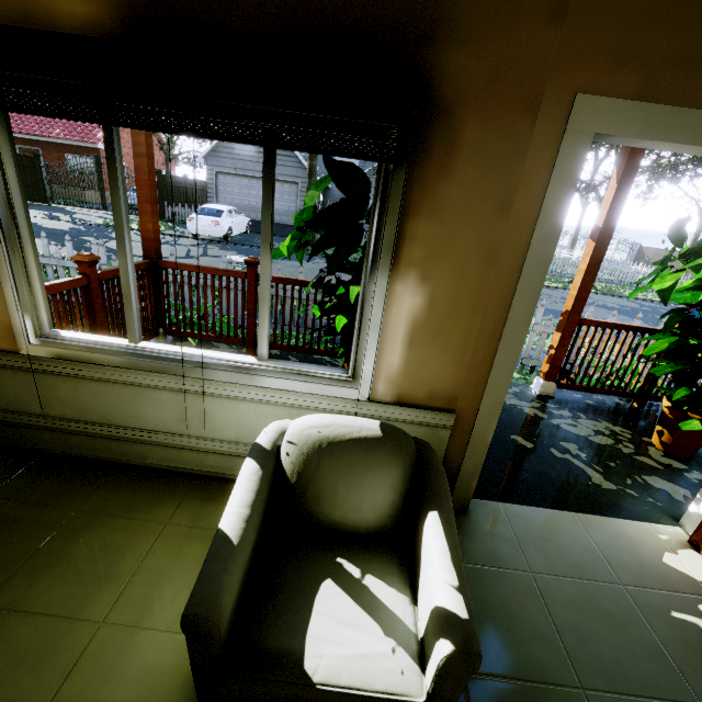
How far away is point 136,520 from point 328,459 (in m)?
1.29

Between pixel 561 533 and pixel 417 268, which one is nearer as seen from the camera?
pixel 417 268

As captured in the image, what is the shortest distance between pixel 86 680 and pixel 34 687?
162 millimetres

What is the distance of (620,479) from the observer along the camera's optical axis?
2.75 m

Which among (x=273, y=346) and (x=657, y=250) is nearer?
(x=273, y=346)

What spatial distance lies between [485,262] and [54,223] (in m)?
19.7

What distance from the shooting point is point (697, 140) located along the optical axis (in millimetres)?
1452

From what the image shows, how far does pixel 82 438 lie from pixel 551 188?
2.93m

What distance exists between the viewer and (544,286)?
16.2m

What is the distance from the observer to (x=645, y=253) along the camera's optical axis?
1501 inches

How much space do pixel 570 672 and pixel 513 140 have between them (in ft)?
7.48

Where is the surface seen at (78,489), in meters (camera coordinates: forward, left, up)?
(2.04, 1.58, -0.80)

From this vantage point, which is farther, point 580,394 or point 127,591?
point 580,394

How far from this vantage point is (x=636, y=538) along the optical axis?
87.7 inches

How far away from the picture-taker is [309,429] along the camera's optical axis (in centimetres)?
142

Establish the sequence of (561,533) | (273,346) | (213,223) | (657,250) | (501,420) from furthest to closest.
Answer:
(657,250), (213,223), (273,346), (501,420), (561,533)

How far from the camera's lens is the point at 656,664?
157cm

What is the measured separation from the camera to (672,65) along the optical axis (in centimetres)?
137

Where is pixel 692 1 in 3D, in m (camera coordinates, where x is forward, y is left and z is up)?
(1.30, -1.27, 1.29)

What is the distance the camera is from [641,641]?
1653 mm

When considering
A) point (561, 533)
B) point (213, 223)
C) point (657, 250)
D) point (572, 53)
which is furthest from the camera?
point (657, 250)

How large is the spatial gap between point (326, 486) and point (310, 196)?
7.94ft

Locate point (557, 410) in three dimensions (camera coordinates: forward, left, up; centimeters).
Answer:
(369, -218, -63)
